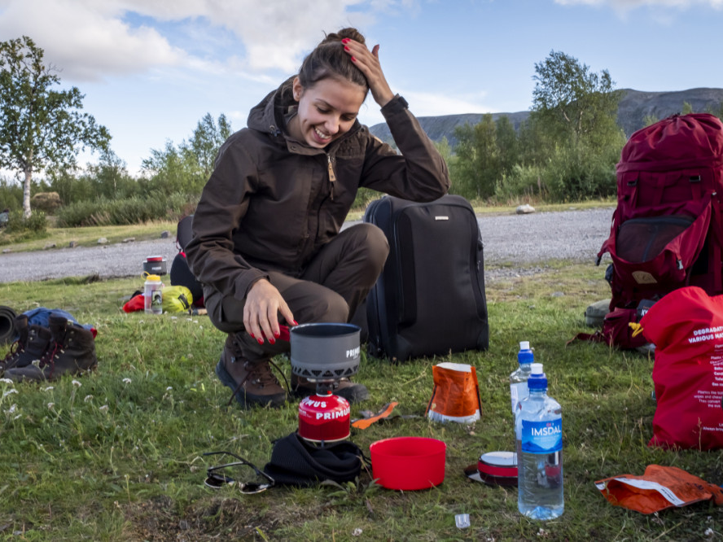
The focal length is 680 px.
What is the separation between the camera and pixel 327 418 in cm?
230

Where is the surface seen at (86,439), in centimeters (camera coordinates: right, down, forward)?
(-110, 67, 272)

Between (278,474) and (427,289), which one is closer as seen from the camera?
(278,474)

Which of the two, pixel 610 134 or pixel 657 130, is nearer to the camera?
pixel 657 130

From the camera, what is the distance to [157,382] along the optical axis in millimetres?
3437

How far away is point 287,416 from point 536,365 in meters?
1.31

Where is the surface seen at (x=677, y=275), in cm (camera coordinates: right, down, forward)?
(172, 2, 371)

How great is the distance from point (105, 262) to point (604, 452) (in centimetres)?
1149

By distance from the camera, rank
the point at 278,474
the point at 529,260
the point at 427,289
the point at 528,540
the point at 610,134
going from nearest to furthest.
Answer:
the point at 528,540 < the point at 278,474 < the point at 427,289 < the point at 529,260 < the point at 610,134

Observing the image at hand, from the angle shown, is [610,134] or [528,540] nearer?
[528,540]

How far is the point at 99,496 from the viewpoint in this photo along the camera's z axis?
7.30 feet

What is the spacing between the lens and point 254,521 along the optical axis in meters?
2.01

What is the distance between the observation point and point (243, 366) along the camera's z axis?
127 inches

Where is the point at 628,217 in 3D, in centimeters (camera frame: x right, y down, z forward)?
(160, -32, 407)

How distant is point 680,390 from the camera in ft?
8.06

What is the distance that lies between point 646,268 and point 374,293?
153cm

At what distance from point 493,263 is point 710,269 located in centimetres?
475

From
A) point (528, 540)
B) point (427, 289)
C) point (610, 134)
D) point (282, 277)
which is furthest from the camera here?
point (610, 134)

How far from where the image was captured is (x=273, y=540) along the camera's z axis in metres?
1.87

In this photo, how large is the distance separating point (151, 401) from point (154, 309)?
9.96 ft

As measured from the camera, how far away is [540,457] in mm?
2007

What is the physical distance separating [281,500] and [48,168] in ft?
117

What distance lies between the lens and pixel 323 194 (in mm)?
3131
